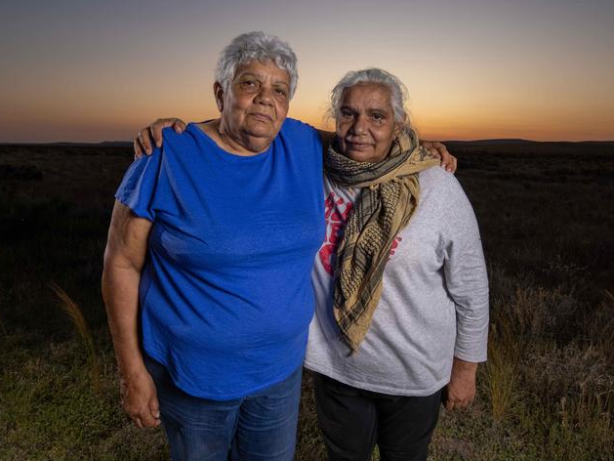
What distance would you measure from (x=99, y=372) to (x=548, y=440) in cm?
346

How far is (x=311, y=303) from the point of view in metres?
1.97

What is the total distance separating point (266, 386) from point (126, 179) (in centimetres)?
95

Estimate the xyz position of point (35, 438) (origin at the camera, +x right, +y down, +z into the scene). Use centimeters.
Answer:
(-186, 142, 319)

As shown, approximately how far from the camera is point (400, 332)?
2007 millimetres

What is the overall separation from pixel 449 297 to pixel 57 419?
294cm

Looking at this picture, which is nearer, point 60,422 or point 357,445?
point 357,445

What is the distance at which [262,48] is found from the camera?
1.76m

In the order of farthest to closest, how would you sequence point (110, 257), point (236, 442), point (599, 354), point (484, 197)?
point (484, 197), point (599, 354), point (236, 442), point (110, 257)

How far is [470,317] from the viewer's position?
2074mm

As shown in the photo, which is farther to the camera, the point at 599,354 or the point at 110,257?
the point at 599,354

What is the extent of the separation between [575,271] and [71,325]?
6.73 m

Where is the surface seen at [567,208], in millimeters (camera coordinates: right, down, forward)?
(7993, -677, 14295)

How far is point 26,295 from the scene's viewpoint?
5384 mm

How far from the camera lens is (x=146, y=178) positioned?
160 centimetres

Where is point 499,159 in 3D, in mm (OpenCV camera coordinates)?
(21371, -7876, 51753)

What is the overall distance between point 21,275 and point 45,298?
907 millimetres

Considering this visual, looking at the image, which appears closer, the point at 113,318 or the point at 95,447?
the point at 113,318

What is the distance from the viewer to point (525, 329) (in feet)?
15.3

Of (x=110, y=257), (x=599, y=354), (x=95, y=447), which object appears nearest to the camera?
(x=110, y=257)

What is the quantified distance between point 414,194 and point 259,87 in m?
0.74

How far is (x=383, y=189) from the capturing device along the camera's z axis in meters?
1.90

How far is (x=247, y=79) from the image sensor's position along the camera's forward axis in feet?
5.87
